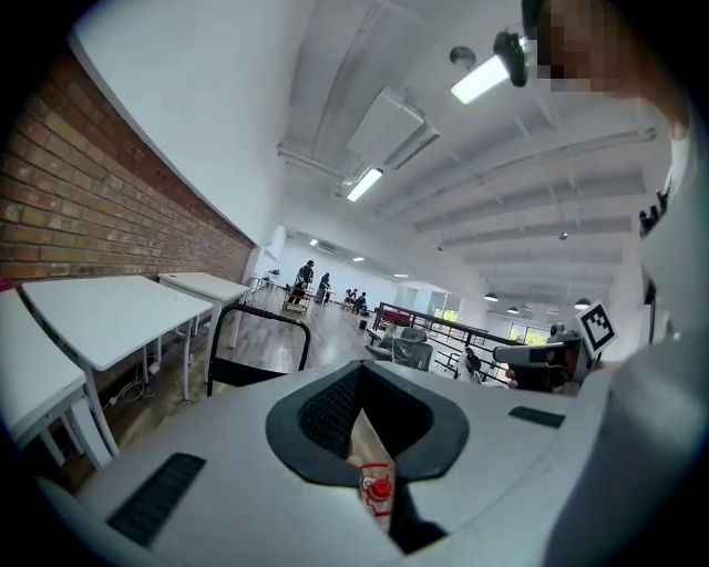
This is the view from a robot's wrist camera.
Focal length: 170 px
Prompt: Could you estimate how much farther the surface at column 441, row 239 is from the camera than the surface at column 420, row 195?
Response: 1.6 meters.

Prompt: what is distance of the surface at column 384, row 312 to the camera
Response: 4.8 meters.

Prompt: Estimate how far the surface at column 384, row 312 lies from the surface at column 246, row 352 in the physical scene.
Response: 3.8 meters.

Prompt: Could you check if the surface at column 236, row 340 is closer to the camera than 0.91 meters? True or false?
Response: False.

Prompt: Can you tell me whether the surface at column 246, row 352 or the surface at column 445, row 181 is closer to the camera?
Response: The surface at column 246, row 352.

